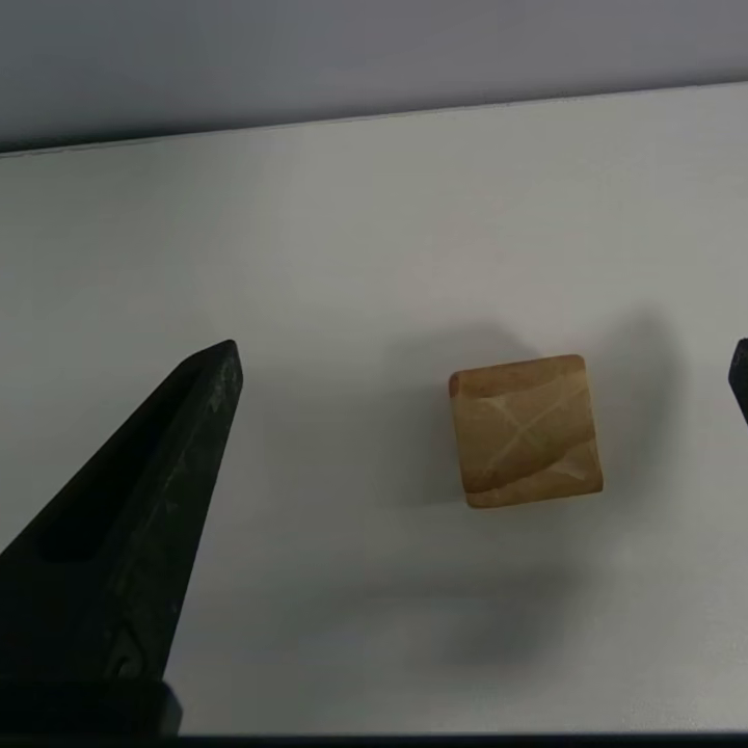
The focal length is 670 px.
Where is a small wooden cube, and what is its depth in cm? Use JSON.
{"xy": [526, 430], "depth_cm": 12.6}
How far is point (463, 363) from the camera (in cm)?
15.6
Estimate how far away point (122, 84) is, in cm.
14.7
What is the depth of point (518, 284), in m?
0.16
